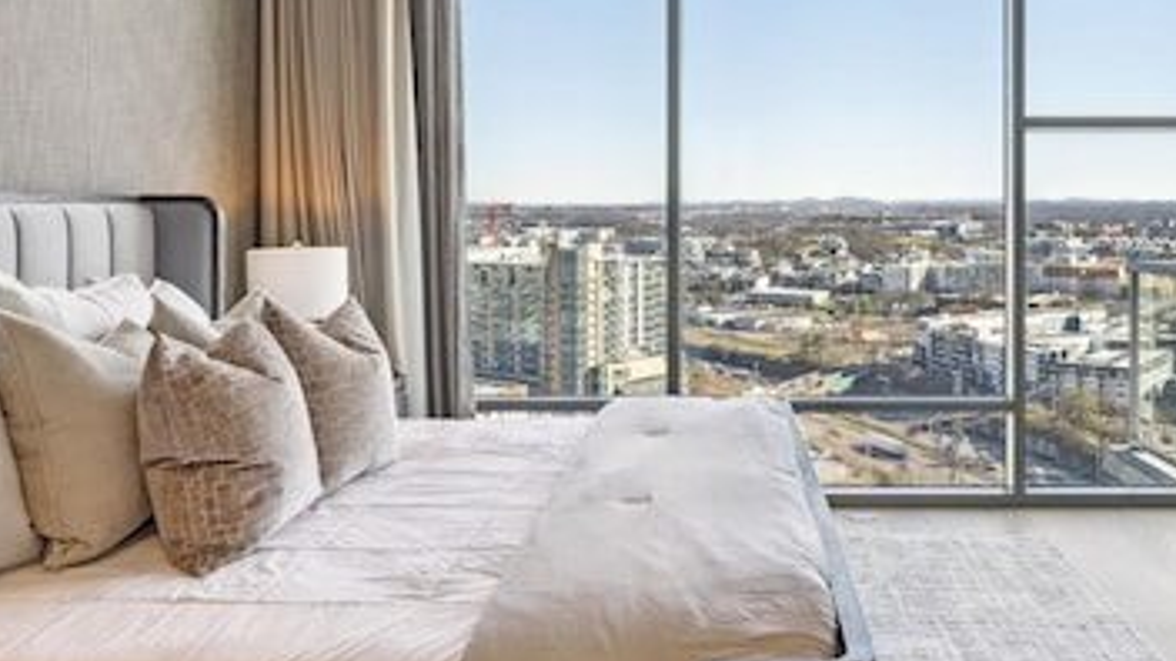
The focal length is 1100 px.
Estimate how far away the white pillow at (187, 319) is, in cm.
231.1
